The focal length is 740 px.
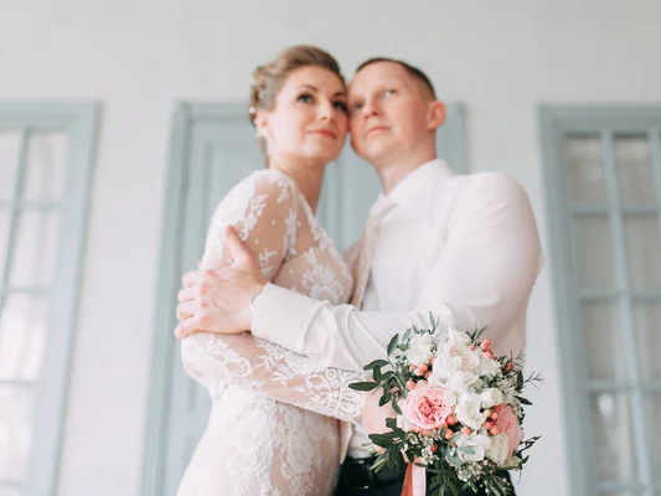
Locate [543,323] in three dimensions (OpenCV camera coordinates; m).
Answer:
(0.95, 0.33, 3.28)

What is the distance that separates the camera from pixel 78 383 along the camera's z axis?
332 centimetres

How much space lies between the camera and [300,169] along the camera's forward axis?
6.24 feet

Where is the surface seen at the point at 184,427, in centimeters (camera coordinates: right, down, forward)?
(-62, 76, 316)

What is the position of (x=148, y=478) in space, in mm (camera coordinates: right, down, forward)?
(-765, 965, 3123)

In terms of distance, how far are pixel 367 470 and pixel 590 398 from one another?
205 centimetres

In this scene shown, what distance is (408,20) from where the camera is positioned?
376cm

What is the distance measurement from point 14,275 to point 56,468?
3.09ft

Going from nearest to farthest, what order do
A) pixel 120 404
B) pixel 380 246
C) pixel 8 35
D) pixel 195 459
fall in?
pixel 195 459 < pixel 380 246 < pixel 120 404 < pixel 8 35

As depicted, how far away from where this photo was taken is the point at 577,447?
3.10m

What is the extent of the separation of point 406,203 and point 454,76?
6.52 feet

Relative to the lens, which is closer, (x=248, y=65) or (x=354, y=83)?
(x=354, y=83)

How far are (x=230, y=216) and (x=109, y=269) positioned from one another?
6.69 ft

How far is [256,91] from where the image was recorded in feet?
6.70

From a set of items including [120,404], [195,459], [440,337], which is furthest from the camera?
[120,404]

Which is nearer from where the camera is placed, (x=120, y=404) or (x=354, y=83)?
(x=354, y=83)

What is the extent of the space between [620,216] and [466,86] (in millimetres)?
966

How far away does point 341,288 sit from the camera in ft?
5.60

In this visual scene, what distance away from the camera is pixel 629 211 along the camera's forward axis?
3481mm

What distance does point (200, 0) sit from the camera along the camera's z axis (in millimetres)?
3860

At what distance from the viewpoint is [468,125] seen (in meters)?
3.56

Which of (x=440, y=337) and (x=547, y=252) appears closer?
(x=440, y=337)

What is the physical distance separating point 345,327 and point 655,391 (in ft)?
7.65
